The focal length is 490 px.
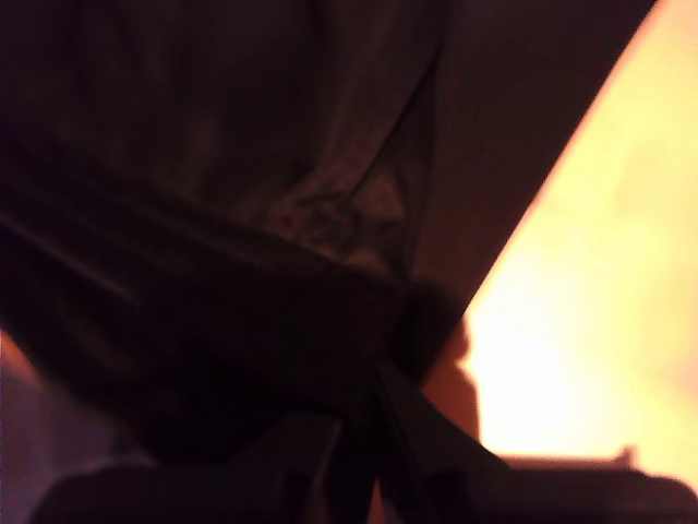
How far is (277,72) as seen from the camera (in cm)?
20.7

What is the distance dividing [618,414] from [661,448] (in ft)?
0.06

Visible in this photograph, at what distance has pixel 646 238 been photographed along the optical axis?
0.19 metres

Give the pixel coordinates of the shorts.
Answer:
(218, 218)

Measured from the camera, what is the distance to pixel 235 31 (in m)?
0.21

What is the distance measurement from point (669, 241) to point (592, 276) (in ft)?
0.10

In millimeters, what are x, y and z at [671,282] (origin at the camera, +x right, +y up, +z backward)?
(117, -8, -185)

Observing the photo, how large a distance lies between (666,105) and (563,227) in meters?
0.06

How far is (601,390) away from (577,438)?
0.065ft

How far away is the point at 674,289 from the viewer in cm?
18.5

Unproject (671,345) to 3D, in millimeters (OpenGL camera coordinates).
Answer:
(116, -31, -183)

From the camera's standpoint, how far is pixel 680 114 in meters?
0.19

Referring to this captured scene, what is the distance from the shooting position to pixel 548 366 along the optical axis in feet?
0.62

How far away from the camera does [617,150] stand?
0.20 m

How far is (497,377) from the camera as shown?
0.19 m
